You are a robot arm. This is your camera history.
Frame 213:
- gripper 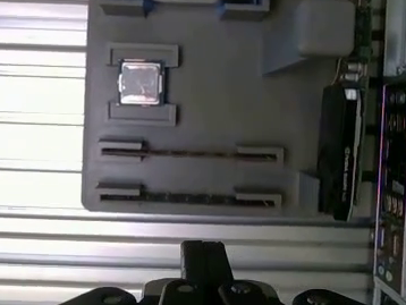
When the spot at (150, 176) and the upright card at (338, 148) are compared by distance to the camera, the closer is the upright card at (338, 148).
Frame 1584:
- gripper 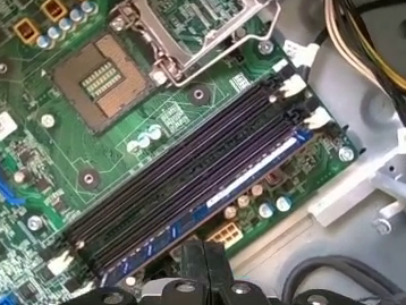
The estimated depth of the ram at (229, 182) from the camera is 23 centimeters.
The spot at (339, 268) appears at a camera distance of 26 centimeters.
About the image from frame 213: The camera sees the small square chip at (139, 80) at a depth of 35 centimeters.
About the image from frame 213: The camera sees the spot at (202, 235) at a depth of 38 centimeters.
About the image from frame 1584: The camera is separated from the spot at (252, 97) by 23 centimeters.
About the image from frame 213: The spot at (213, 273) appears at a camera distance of 13 centimeters.
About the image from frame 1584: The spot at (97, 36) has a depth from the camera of 23 centimeters.
